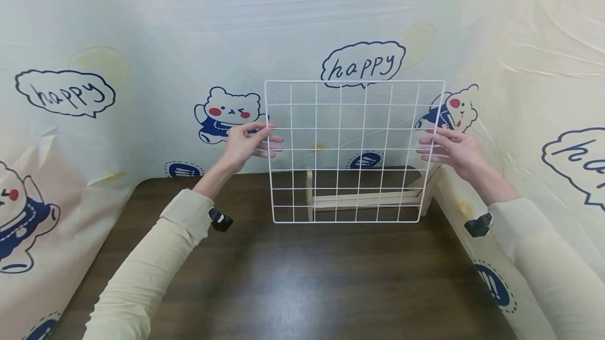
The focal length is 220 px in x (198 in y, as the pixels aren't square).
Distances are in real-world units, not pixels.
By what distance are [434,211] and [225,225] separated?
0.632m

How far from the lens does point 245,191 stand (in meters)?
0.769

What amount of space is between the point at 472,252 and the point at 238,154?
2.169 ft

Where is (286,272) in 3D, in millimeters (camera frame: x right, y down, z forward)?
(-63, 294, 571)

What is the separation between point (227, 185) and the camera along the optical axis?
784 mm

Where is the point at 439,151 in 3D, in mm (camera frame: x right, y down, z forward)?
(279, -44, 481)

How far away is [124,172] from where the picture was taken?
69.1 cm

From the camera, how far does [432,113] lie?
0.654 m

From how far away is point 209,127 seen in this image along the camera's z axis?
0.609m

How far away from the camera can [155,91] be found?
1.680ft

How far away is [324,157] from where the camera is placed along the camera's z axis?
817mm

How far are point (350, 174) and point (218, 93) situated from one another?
81.5 centimetres

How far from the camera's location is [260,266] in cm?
58.1

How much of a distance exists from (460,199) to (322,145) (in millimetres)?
429

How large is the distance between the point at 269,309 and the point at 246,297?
66mm

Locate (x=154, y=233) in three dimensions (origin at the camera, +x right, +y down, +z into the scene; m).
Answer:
(-0.216, 0.099, 0.306)

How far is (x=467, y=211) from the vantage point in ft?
1.880
